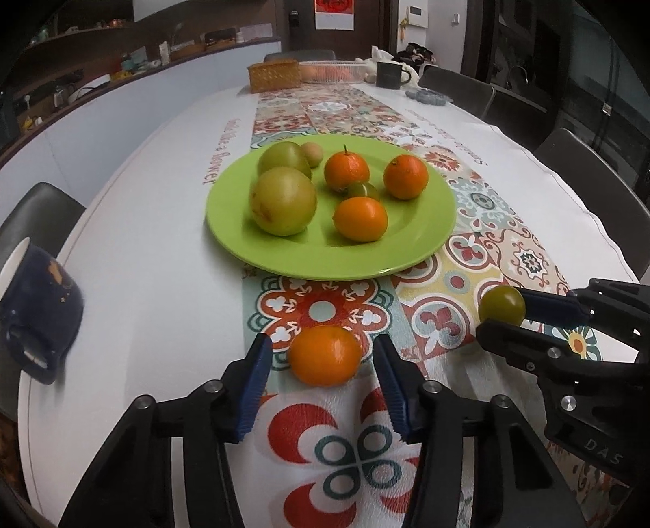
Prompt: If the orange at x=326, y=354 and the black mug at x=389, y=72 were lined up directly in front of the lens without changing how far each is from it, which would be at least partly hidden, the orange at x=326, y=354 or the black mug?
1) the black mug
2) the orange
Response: 1)

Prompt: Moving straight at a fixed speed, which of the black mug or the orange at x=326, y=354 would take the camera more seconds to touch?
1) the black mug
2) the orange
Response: 1)

